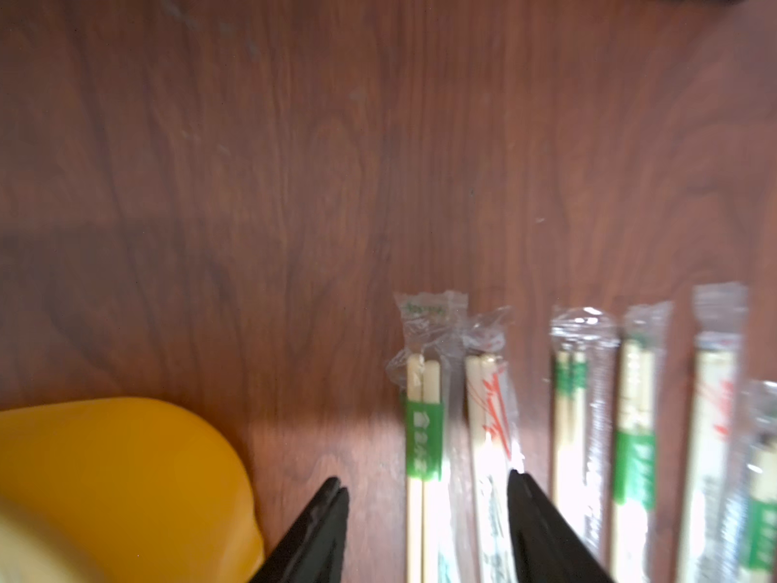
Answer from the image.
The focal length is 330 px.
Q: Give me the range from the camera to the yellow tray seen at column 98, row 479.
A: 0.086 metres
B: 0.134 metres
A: A
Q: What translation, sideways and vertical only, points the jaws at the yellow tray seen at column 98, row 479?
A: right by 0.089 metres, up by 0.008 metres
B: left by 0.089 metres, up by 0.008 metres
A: B
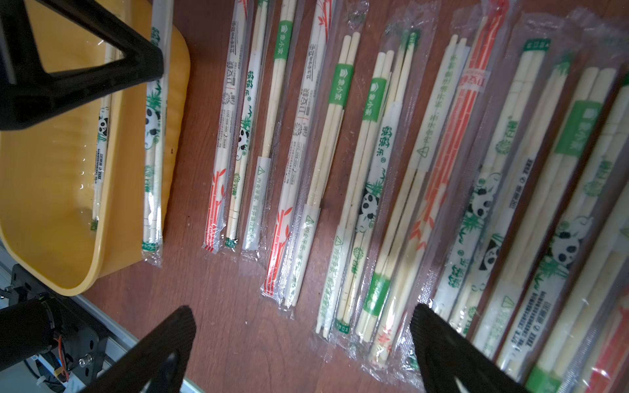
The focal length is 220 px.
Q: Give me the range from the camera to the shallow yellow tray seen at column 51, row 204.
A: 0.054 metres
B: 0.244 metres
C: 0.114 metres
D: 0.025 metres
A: B
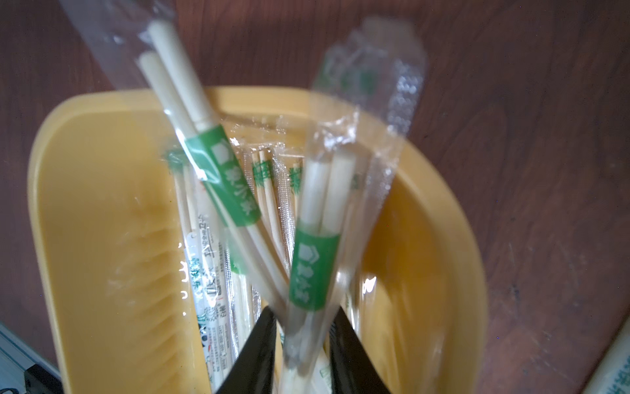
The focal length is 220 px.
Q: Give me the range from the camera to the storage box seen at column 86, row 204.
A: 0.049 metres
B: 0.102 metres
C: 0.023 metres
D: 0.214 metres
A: B
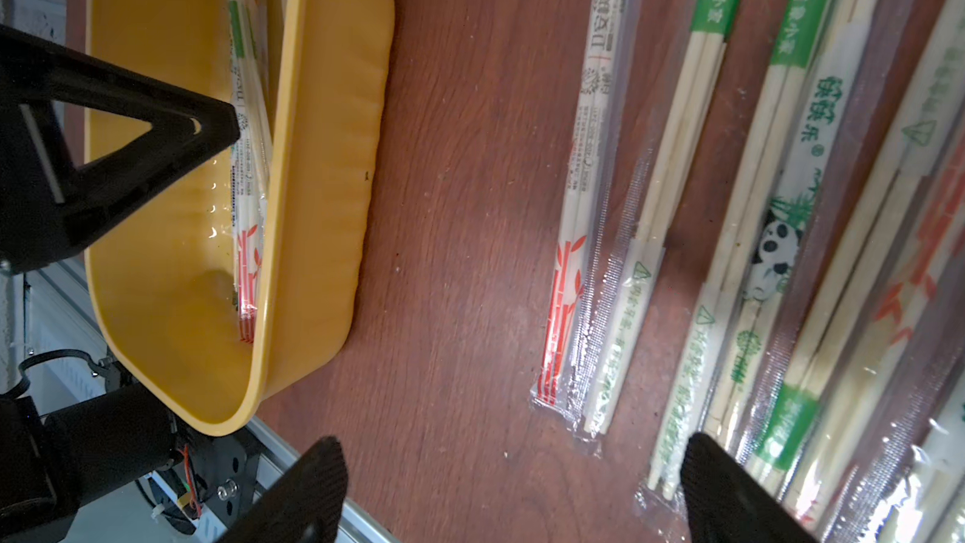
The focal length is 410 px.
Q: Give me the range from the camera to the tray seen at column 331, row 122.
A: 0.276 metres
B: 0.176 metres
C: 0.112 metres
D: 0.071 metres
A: B
